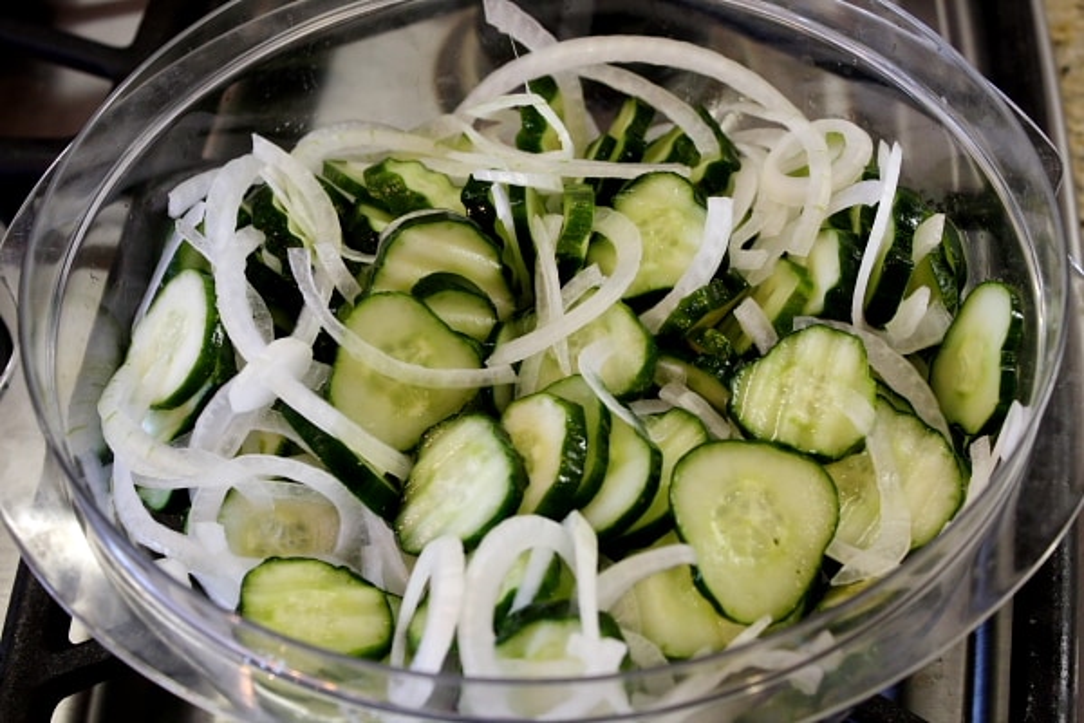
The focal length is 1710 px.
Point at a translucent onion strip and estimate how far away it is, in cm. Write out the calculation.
Pixel: (378, 353)
Opposite edges: (291, 272), (512, 382)
Size in the image = sqrt((512 - 291)**2 + (382 - 272)**2) = 247 px
Physical size ~ 6.1 cm
Depth = focal length * physical size / size in the image = 1710 * 6.1 / 247 = 42.2 cm
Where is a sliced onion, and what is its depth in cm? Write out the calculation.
Pixel: (629, 53)
Opposite edges: (488, 75), (792, 103)
Size in the image = sqrt((792 - 488)**2 + (103 - 75)**2) = 305 px
Physical size ~ 8.8 cm
Depth = focal length * physical size / size in the image = 1710 * 8.8 / 305 = 49.3 cm
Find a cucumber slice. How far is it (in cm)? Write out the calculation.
Pixel: (754, 525)
Opposite edges: (728, 440), (783, 619)
Size in the image = sqrt((783 - 728)**2 + (619 - 440)**2) = 187 px
Physical size ~ 4.3 cm
Depth = focal length * physical size / size in the image = 1710 * 4.3 / 187 = 39.3 cm
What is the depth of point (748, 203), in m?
0.473
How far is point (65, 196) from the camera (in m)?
0.461
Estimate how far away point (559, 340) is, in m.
0.432
